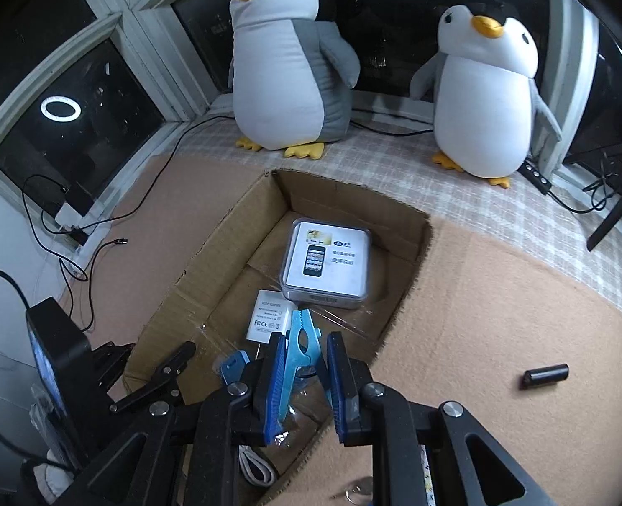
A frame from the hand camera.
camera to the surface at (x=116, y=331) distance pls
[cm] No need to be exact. About 28 centimeters.
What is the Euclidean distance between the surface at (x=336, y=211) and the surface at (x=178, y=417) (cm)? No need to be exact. About 22 centimeters.
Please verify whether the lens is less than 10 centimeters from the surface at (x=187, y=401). No.
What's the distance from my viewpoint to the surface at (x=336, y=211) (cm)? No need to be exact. About 25 centimeters.
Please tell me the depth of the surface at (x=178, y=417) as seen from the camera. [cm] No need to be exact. About 6 centimeters.
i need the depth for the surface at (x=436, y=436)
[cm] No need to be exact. About 6 centimeters.
